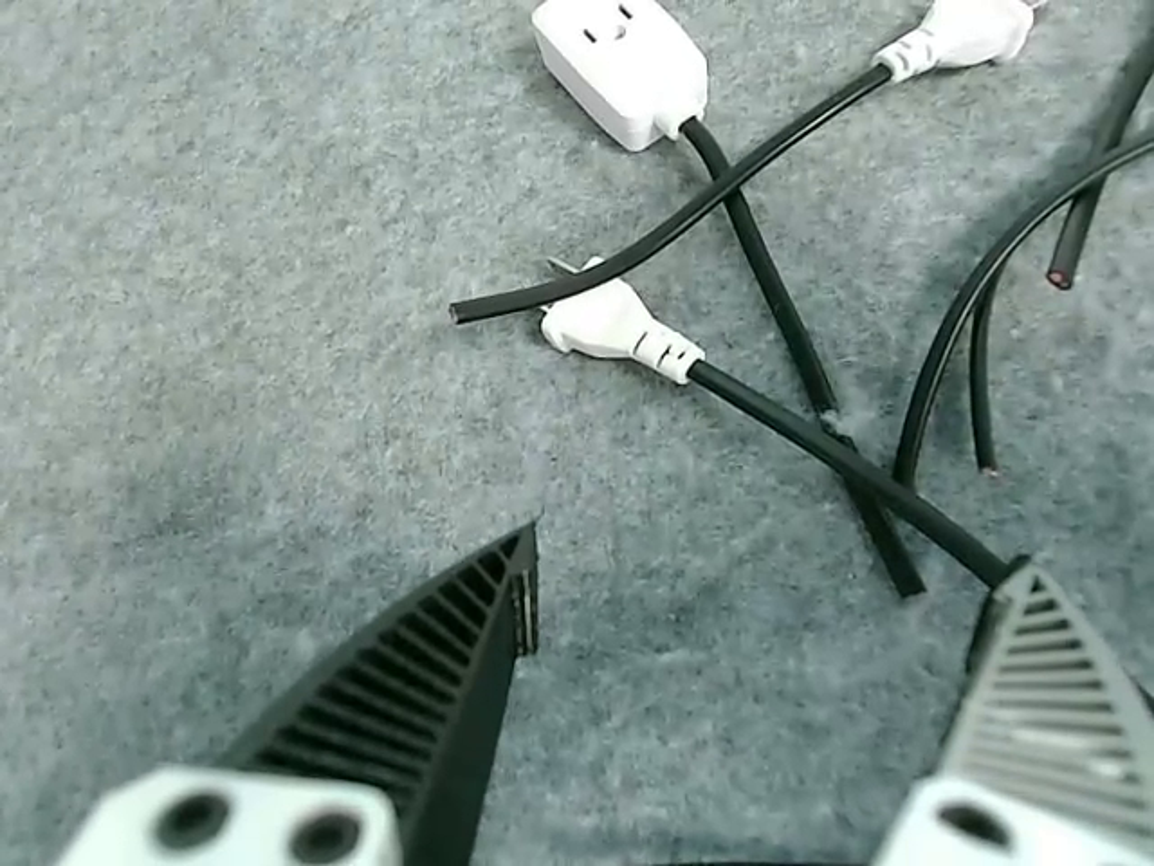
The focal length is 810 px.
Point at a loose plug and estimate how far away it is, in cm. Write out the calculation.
Pixel: (612, 325)
Endpoints: (552, 304), (696, 344)
Size in pixels = √((696 − 552)² + (344 − 304)²) = 149 px
Real size ≈ 3.7 cm
Distance = focal length × real size / size in pixels = 810 × 3.7 / 149 = 20.1 cm
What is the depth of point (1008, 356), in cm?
18.1
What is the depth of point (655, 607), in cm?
17.8
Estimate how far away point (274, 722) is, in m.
0.086
